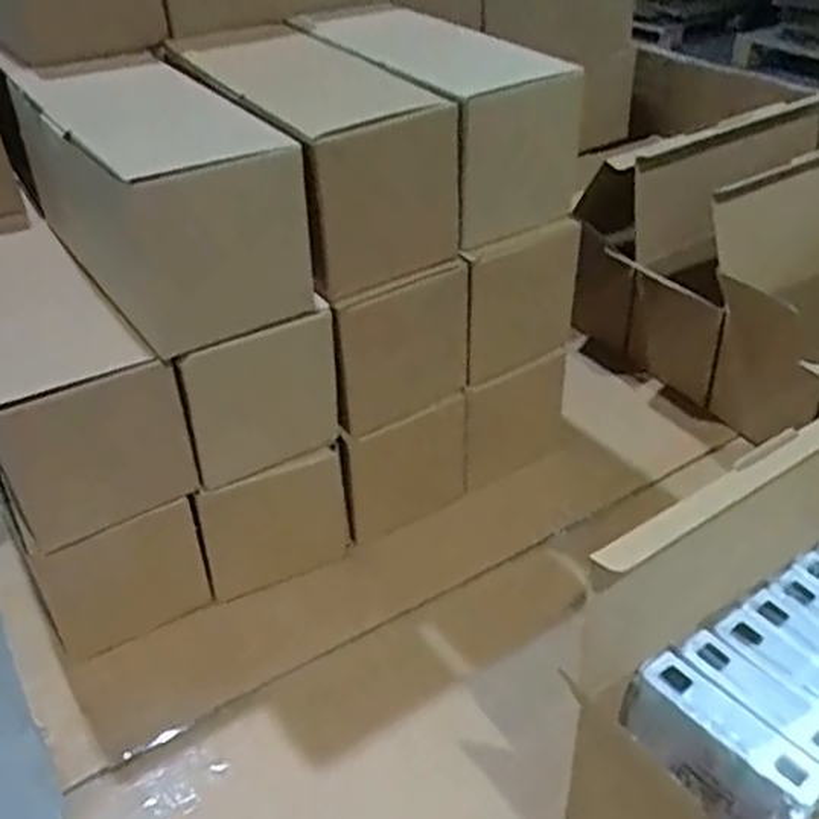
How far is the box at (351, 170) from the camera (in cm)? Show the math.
Edges: (275, 26), (433, 267)
Real span ≈ 18.5 cm
Span in the image = √((433 - 275)² + (267 - 26)²) = 288 px
Focal length ≈ 850 px
Distance = focal length · real span / span in the image = 850 · 18.5 / 288 = 54.6 cm
